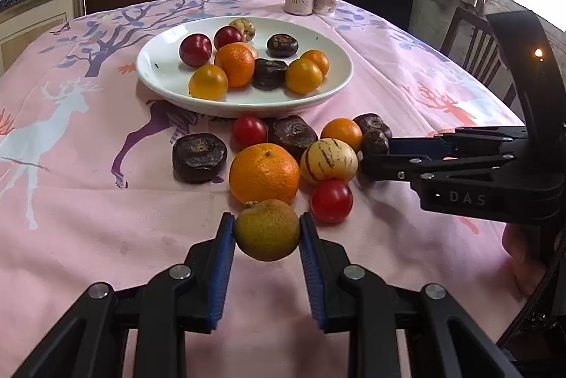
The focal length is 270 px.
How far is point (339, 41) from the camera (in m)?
0.447
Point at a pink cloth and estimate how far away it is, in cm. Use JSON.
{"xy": [72, 217], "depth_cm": 15.8}
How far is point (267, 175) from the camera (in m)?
0.165
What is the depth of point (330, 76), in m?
0.305
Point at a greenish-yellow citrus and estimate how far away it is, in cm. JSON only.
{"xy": [268, 229], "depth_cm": 10.8}
